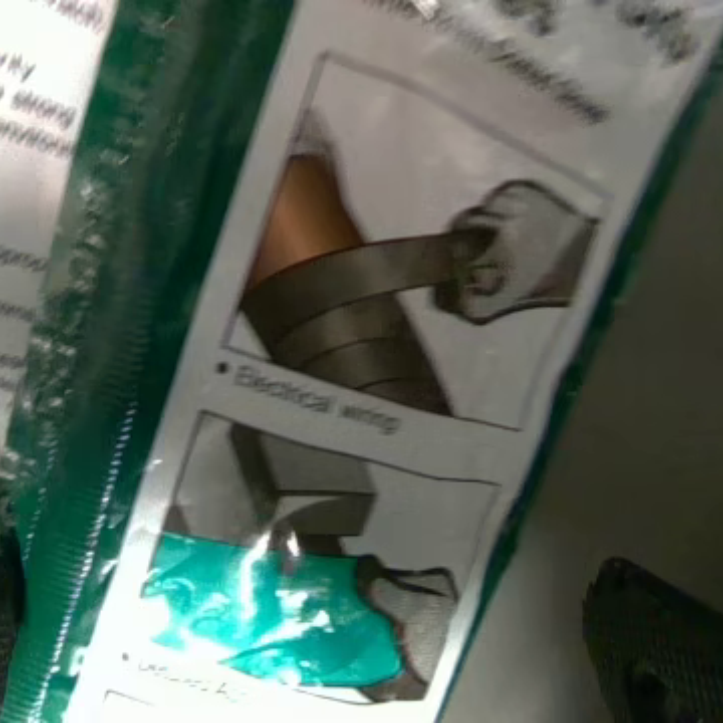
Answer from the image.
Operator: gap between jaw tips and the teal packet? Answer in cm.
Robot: 4.5 cm
